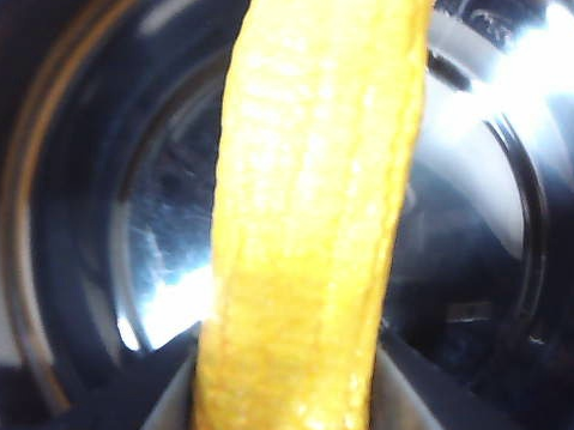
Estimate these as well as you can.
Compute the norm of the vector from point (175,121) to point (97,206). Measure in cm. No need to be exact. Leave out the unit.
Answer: 4
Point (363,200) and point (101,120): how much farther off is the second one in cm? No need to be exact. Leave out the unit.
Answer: 7
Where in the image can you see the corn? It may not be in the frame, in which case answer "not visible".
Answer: (310,230)
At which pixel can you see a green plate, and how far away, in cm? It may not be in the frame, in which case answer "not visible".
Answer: not visible
